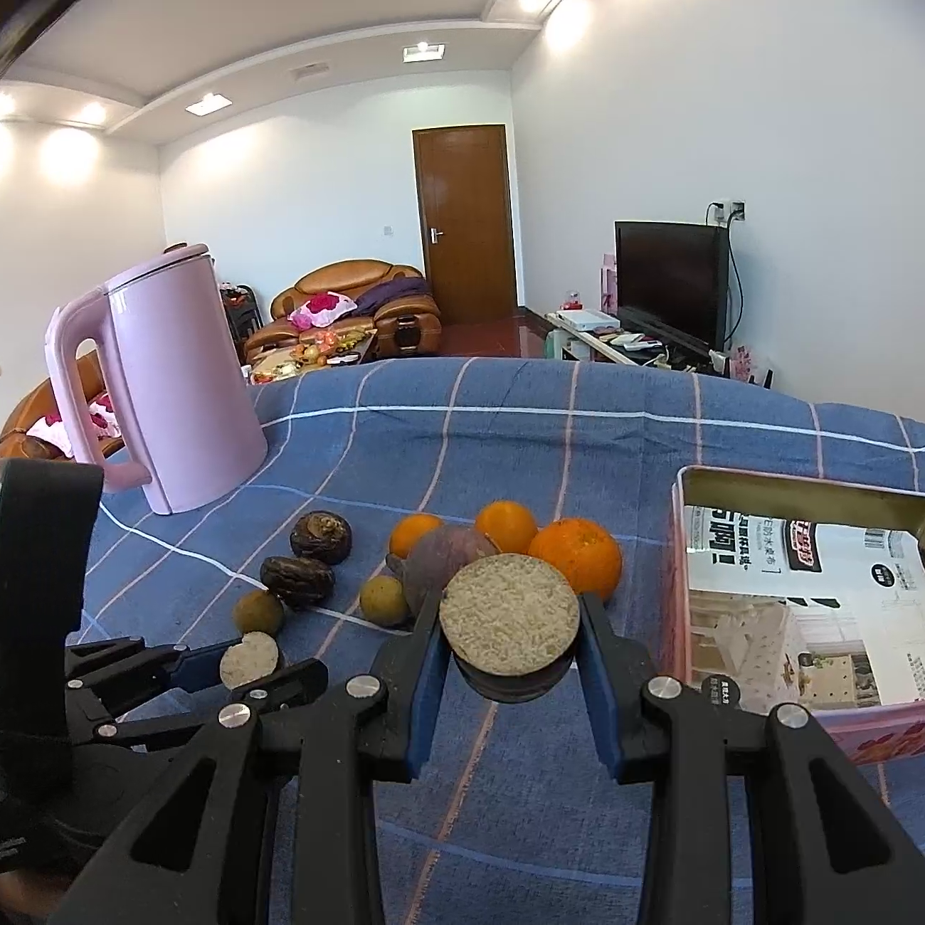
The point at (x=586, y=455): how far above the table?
2.1 centimeters
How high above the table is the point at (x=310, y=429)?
1.6 centimeters
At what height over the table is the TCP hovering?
6.4 centimeters
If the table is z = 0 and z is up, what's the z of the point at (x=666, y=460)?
2.4 centimeters
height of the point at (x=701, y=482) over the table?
3.4 centimeters
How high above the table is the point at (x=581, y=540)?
3.2 centimeters
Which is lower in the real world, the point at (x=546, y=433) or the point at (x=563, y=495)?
the point at (x=563, y=495)
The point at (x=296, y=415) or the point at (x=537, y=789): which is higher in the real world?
the point at (x=296, y=415)
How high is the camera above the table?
16.7 centimeters
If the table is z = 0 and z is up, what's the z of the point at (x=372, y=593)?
1.8 centimeters
